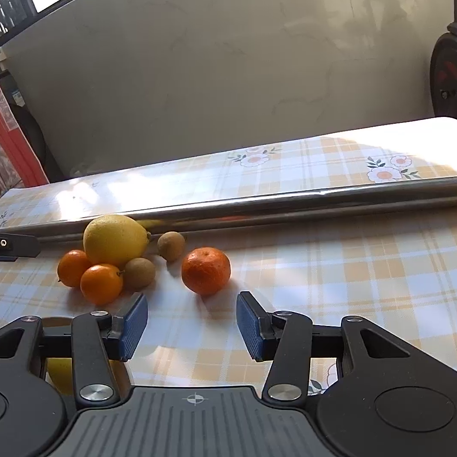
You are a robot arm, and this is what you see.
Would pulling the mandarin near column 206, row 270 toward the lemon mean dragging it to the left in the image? Yes.
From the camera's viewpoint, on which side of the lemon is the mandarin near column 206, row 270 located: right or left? Right.
